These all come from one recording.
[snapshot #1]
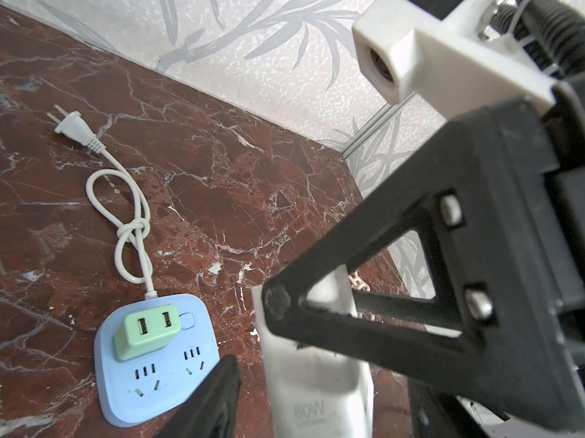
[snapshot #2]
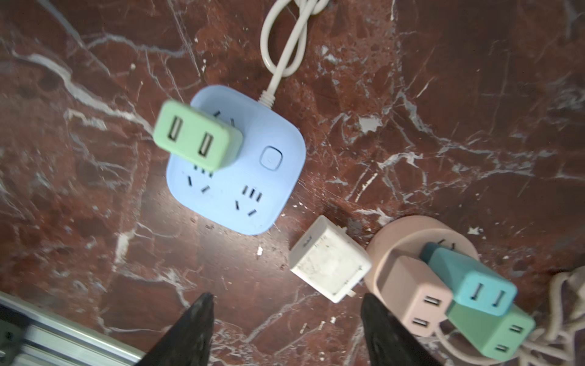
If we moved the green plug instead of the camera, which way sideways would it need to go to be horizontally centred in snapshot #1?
right
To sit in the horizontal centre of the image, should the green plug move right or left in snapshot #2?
left
